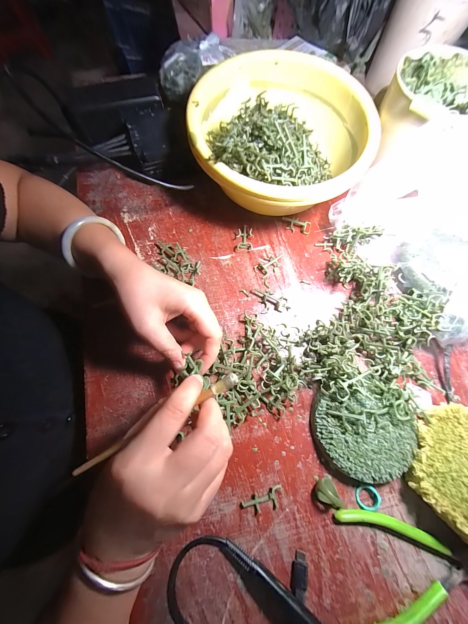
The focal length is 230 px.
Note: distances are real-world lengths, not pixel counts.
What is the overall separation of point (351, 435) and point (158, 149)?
1.347ft

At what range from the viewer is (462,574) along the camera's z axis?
210mm

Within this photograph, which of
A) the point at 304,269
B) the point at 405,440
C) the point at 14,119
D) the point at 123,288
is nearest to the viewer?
the point at 123,288

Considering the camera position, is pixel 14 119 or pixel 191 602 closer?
pixel 191 602

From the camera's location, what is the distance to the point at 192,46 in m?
0.33

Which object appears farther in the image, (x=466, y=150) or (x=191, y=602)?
(x=466, y=150)

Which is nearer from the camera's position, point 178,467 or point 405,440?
point 178,467

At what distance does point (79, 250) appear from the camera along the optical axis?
9.29 inches

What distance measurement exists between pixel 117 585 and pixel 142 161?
1.403 ft

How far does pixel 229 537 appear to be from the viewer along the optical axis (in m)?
0.22

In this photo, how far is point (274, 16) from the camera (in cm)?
47.5

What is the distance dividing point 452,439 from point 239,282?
27.8 cm

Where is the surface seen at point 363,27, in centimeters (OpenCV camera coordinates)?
(20.5, -45.0, 35.6)

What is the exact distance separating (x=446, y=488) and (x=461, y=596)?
0.11m

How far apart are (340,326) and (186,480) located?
21.9 cm

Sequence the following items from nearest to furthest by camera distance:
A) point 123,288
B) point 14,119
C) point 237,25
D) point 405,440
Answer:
point 123,288 < point 405,440 < point 237,25 < point 14,119

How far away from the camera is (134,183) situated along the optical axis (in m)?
0.34

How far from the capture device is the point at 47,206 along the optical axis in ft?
0.86

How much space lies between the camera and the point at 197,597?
0.690 ft

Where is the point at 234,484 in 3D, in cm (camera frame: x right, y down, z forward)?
(0.0, 18.1, 23.6)

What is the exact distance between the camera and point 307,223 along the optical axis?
32.7 centimetres

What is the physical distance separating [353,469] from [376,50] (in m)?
0.65

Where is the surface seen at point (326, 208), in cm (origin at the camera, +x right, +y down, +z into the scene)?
(13.7, -15.3, 33.3)
